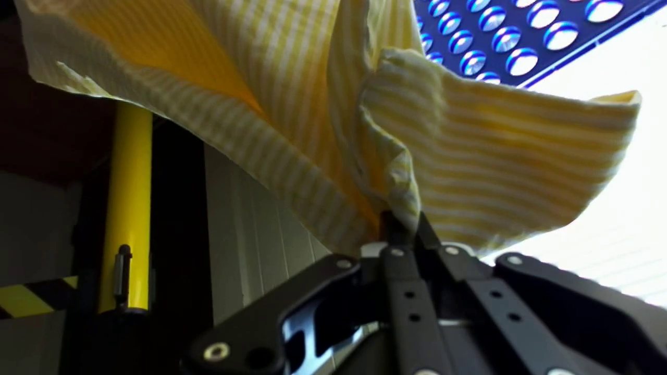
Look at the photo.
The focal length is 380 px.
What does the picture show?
A black robotic gripper holds a yellow and white striped cloth, with a yellow post on the left and a blue panel with round holes at the top right.
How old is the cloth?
Can't tell from the photo.
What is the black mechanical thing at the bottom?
A robotic gripper.
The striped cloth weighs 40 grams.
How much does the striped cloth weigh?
40 grams.
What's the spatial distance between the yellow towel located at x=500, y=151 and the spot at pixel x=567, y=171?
1.2 in
